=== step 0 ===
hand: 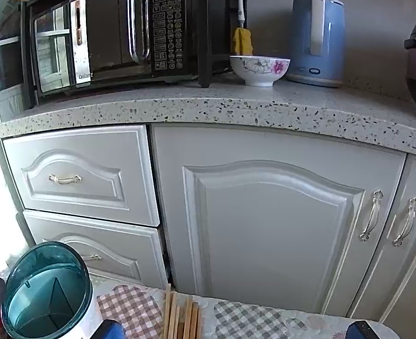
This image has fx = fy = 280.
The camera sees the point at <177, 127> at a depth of 48.2 cm.
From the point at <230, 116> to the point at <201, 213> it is 21.2 cm.
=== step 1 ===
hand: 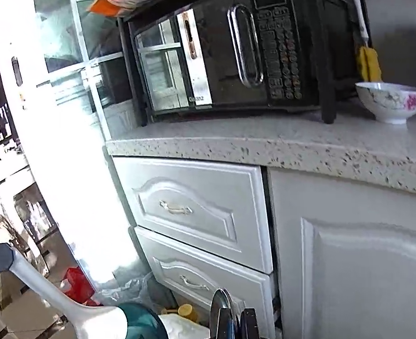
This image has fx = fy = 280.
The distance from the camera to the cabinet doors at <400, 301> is 33.0 cm.
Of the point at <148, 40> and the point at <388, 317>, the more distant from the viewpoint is the point at <148, 40>.
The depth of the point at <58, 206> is 66.8 cm.
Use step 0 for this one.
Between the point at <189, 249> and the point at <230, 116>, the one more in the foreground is the point at <230, 116>.
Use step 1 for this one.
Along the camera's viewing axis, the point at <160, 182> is 62.5 cm out.
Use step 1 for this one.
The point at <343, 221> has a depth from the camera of 36.8 cm.
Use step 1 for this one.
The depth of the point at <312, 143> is 34.4 cm.
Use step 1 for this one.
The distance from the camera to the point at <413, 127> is 37.4 cm.
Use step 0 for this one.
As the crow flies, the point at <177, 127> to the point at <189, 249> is 27.7 cm.
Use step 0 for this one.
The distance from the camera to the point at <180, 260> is 62.2 cm.
